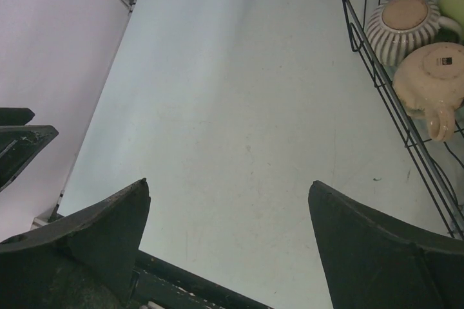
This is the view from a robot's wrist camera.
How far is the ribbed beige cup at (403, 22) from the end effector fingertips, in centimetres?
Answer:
42.0 cm
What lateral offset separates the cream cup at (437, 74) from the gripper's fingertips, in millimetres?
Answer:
Right: 271 mm
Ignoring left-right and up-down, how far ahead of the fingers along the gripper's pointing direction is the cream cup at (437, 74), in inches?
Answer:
8.8 in
